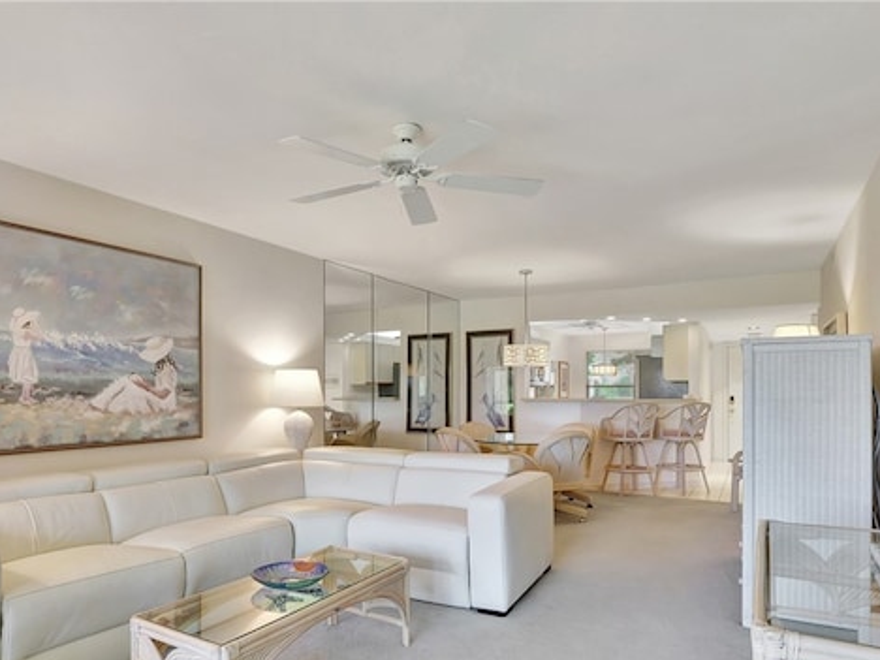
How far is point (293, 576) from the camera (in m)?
2.44
